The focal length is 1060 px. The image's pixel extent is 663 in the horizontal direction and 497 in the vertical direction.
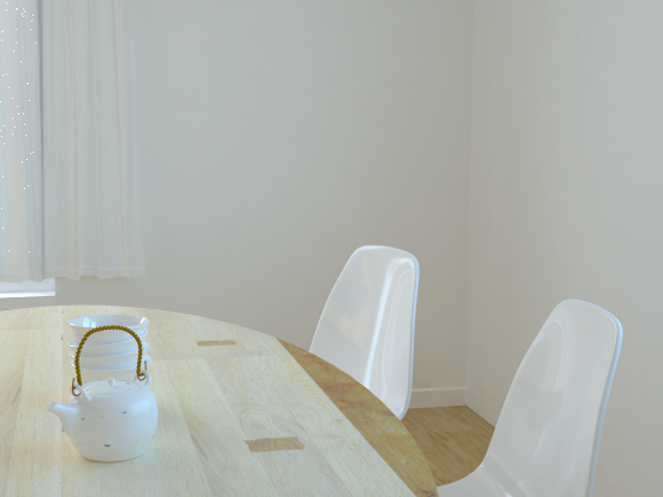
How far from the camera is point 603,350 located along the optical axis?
6.59 feet

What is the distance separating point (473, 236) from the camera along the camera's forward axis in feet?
14.6

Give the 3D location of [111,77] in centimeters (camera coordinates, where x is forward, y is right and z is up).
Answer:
(400, -84, 65)

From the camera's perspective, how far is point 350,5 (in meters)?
4.25

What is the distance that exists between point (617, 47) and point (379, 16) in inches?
49.6

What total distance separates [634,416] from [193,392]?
1674 mm

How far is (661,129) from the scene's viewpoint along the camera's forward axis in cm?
305

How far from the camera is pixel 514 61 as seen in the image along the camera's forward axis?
13.1ft

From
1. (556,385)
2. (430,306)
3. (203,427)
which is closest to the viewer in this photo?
(203,427)

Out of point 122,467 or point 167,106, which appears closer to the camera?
point 122,467

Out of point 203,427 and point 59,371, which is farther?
point 59,371

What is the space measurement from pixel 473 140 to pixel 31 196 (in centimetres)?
179

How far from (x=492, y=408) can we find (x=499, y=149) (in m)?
1.03

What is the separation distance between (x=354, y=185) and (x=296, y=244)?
1.11ft

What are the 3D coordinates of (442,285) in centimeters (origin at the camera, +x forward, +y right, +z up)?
(450, 46, -16)

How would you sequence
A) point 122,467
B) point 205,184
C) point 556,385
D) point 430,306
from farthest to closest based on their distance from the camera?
point 430,306 → point 205,184 → point 556,385 → point 122,467

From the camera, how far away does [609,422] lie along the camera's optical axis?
340 cm

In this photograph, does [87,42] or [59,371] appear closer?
[59,371]

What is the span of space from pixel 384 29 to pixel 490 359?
4.56 feet

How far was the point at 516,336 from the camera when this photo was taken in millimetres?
4057

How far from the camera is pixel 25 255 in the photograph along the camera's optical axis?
3919mm

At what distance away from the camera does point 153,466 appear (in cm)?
165

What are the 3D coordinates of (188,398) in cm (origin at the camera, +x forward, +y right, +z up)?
(203, -27, -29)
